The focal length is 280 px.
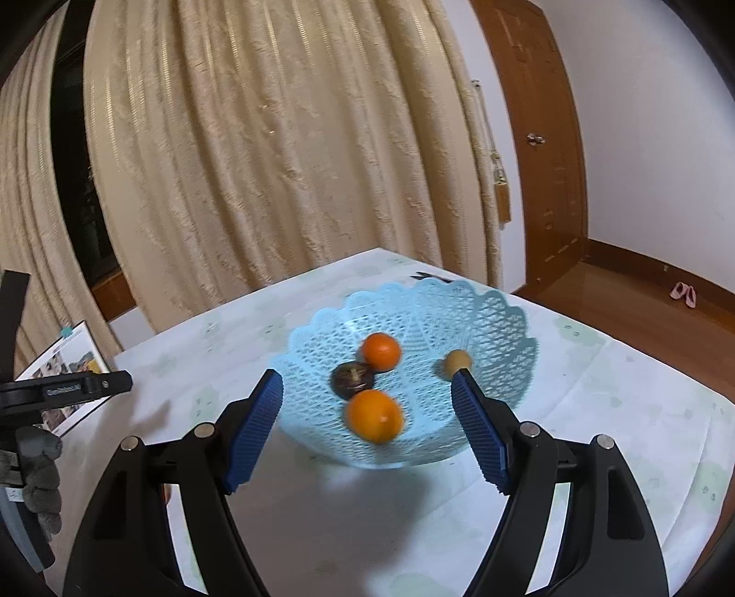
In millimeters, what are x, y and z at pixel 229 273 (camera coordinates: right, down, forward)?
(-376, -78, 722)

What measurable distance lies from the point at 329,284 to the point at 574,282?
6.131 ft

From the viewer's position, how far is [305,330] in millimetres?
271

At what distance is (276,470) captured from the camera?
0.612 ft

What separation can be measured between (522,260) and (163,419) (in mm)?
1583

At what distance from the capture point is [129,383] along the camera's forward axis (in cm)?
16.8

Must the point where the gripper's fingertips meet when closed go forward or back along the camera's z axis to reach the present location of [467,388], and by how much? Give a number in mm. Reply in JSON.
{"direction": "back", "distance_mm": 34}

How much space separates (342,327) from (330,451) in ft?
0.51

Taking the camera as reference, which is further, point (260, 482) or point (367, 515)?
point (260, 482)

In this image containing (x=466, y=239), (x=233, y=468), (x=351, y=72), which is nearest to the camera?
(x=233, y=468)

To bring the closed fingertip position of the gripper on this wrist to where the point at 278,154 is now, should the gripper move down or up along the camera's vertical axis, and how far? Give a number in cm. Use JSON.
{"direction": "up", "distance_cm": 39.5}

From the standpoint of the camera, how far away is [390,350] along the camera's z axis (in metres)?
0.25

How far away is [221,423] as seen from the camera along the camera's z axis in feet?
0.24

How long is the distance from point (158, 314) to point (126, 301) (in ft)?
0.53

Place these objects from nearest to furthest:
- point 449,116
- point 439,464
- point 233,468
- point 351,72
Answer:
point 233,468
point 439,464
point 351,72
point 449,116

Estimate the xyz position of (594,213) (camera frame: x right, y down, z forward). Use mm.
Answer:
(1799, -684, 1584)

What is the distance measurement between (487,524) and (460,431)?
0.234 ft

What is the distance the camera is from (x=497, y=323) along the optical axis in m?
0.23

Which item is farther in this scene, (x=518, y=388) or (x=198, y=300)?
(x=198, y=300)

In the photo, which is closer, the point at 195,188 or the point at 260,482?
the point at 260,482

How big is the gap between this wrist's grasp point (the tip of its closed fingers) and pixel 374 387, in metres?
0.11

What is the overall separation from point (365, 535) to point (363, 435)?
0.239 feet

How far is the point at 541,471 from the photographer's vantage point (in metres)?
0.05

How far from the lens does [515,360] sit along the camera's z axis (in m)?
0.19

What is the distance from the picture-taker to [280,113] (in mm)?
536

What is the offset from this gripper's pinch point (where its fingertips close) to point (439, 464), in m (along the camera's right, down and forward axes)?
(0.050, 0.075, 0.036)

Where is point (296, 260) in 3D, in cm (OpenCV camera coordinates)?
(-19.3, -11.5, 77.1)
